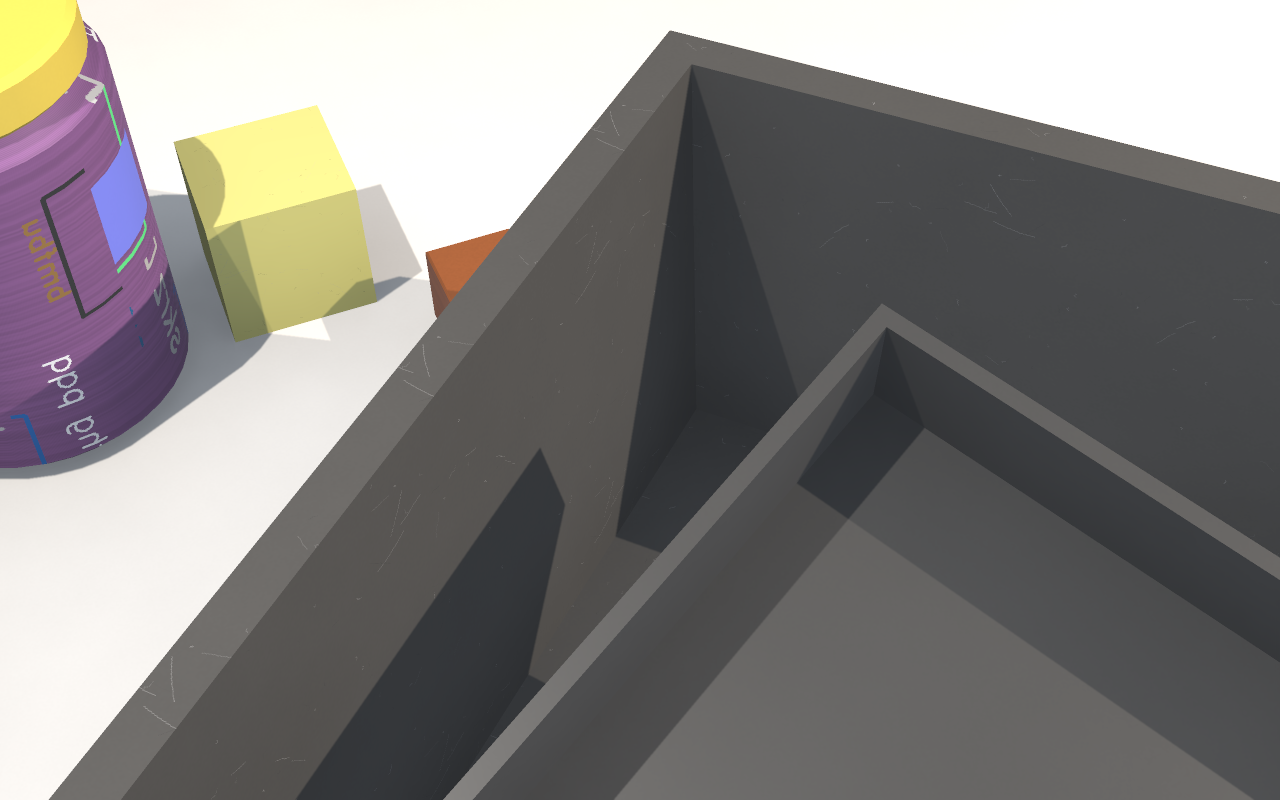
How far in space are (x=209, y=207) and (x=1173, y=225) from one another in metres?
0.267

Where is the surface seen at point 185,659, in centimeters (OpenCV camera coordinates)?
(-7.7, 4.4, 30.3)

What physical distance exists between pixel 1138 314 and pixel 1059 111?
0.673 ft

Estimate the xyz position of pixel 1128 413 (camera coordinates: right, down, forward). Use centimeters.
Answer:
(11.8, 0.3, 43.1)

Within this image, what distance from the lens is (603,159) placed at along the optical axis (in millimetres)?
394

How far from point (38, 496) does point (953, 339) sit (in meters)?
0.252

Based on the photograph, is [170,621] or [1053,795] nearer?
[1053,795]

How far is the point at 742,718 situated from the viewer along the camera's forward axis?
0.347m

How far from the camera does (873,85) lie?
0.410 metres

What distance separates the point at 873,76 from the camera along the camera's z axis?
2.016ft

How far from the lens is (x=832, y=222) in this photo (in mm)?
432

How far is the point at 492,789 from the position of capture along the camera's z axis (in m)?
0.318

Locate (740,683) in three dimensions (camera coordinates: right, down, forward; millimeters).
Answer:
(20, 56, 350)

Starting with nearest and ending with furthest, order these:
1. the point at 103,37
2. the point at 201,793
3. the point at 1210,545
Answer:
the point at 201,793, the point at 1210,545, the point at 103,37

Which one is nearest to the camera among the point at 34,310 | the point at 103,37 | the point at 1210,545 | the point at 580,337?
the point at 1210,545

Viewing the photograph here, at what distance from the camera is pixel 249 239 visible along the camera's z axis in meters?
0.508

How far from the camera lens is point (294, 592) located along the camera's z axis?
0.317 meters

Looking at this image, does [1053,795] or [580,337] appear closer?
[1053,795]

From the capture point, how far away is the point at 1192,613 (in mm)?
357

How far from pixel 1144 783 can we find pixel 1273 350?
0.113 m

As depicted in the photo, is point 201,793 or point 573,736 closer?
point 201,793

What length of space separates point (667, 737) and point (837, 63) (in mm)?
337

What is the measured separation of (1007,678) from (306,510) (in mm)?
140
